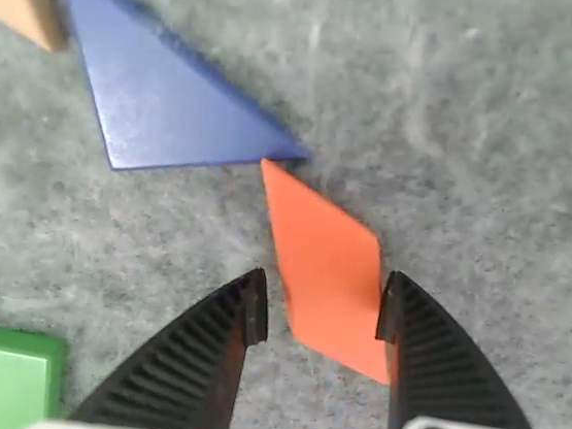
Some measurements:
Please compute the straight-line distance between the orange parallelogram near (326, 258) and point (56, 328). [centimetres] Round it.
8 cm

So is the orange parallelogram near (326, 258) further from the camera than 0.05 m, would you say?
yes

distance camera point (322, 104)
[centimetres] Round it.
11 cm

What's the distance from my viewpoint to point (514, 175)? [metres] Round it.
0.12 m

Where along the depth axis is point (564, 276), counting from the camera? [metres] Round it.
0.13 m

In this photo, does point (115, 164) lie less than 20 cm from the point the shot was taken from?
yes

